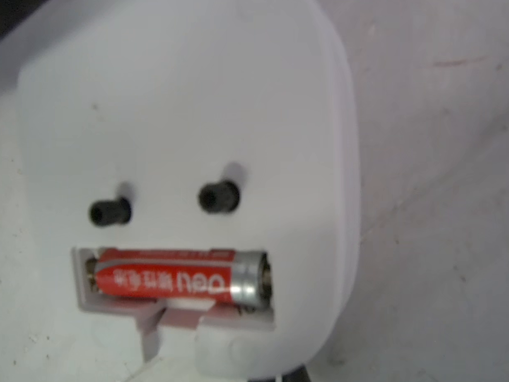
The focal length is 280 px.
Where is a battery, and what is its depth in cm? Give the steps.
Location: (226, 276)
Opposite edges: (178, 297), (182, 250)
Size in pixels = sqrt((182 - 178)^2 + (297 - 250)^2) = 47 px
Real size ≈ 1.1 cm
Distance from the camera = focal length * real size / size in pixels = 280 * 1.1 / 47 = 6.6 cm
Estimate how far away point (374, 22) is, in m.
0.08
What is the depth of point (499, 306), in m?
0.08
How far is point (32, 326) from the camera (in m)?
0.15
